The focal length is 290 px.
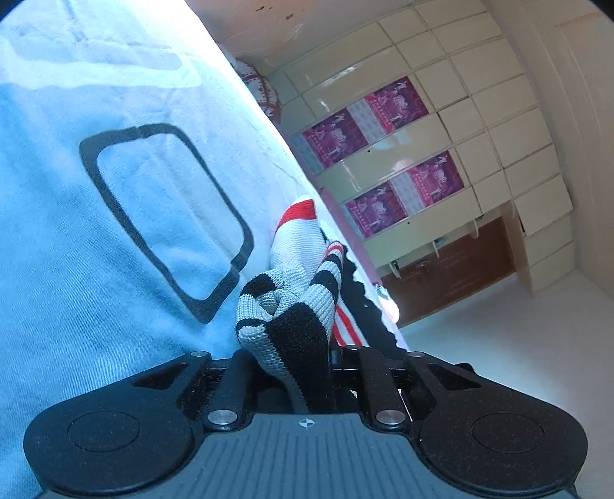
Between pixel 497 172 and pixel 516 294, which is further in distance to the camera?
pixel 516 294

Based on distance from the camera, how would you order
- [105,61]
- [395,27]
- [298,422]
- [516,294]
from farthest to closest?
[516,294], [395,27], [105,61], [298,422]

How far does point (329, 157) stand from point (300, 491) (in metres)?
2.62

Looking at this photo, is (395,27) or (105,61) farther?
(395,27)

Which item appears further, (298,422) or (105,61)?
(105,61)

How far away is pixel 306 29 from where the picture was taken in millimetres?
1488

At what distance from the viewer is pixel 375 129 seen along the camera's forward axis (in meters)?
2.28

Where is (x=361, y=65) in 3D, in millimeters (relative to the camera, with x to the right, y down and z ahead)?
(477, -1723, 2013)

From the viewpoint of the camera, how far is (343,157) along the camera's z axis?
7.999 feet

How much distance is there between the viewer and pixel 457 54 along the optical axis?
1.78 metres

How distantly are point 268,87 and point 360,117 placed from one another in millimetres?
1060

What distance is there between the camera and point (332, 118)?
2282 mm

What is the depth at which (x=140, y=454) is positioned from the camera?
0.148 feet

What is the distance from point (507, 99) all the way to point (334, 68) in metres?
1.67

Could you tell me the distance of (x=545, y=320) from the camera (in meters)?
2.36

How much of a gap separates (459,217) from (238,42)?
7.938 feet

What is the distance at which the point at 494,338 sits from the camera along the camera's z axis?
2732 millimetres

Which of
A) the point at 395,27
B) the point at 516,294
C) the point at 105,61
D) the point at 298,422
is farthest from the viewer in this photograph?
the point at 516,294

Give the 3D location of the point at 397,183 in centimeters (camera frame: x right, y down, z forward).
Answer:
(83.5, -75.3, 247.9)

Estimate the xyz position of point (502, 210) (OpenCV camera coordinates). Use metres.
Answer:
(2.268, -0.638, 2.717)

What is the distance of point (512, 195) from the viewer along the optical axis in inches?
89.82

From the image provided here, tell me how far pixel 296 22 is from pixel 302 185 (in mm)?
1654

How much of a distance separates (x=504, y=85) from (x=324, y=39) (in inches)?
67.23
